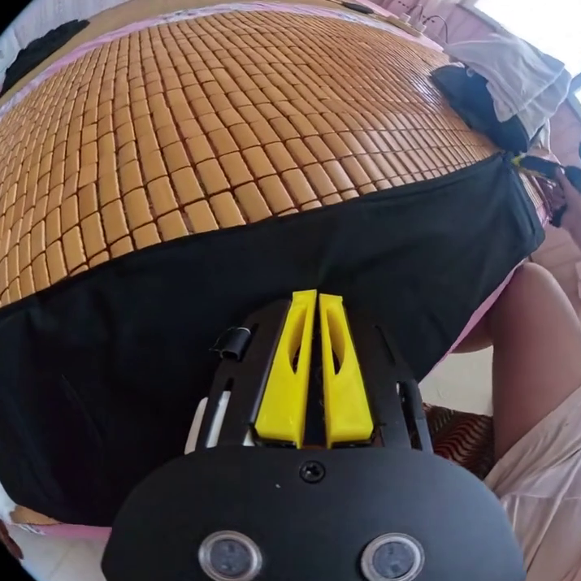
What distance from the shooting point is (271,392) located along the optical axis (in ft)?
0.234

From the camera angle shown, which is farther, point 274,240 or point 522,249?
point 522,249

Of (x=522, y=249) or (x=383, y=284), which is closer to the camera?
(x=383, y=284)

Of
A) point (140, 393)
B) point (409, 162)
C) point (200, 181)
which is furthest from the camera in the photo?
point (409, 162)

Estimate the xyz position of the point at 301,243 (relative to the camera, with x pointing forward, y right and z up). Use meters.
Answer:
(0.191, 0.009, 0.040)

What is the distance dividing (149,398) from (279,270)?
0.142m

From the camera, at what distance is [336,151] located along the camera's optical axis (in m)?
0.238

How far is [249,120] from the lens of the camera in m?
0.225

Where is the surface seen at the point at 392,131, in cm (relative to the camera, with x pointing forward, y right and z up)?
(27.9, 14.9, 24.7)

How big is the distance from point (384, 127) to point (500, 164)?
1.182 ft

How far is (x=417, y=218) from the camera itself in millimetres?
228

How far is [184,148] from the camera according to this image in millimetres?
201

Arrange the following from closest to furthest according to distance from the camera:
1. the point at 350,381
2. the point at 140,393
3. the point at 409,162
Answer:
the point at 350,381 < the point at 140,393 < the point at 409,162

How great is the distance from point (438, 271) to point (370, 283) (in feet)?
0.307

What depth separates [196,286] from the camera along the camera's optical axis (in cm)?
16.9

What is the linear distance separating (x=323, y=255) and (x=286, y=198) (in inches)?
2.75

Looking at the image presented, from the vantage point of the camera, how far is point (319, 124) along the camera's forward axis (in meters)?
0.245

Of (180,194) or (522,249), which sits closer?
(180,194)

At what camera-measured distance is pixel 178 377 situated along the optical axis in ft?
0.509

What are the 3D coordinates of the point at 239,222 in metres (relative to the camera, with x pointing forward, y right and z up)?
(0.196, -0.046, 0.060)

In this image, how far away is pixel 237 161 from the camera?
208mm

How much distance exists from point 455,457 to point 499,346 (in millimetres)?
217

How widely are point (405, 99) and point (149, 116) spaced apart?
44.9 cm
